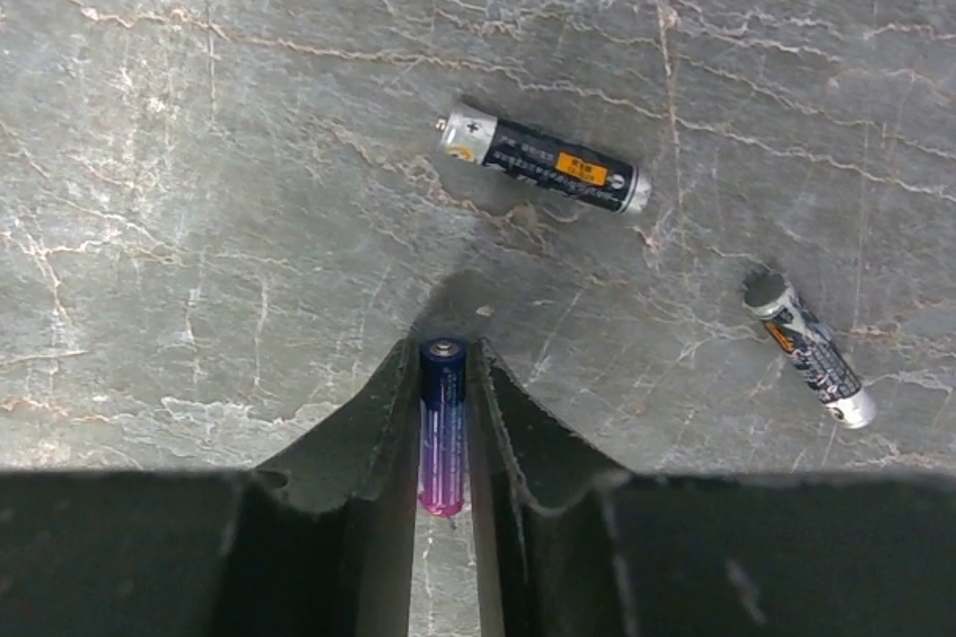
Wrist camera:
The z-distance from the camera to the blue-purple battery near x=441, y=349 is 15 cm.
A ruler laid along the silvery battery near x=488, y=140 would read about 4 cm.
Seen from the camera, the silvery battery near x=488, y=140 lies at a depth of 13 cm.
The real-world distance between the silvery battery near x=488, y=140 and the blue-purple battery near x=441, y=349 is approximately 5 cm.
